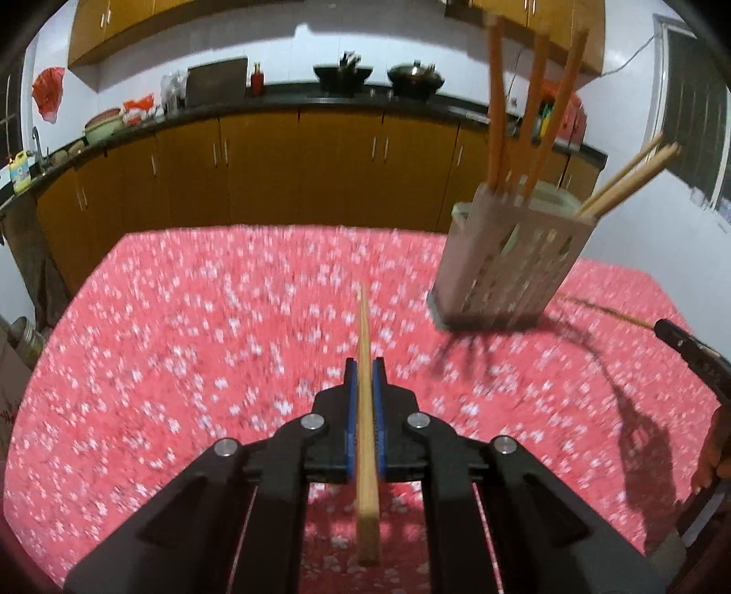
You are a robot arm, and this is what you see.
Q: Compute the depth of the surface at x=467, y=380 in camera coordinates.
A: 22.6 cm.
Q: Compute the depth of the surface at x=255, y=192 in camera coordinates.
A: 126.3 cm.
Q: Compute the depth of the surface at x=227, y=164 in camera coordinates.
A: 113.2 cm.
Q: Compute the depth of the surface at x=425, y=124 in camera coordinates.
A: 112.7 cm.
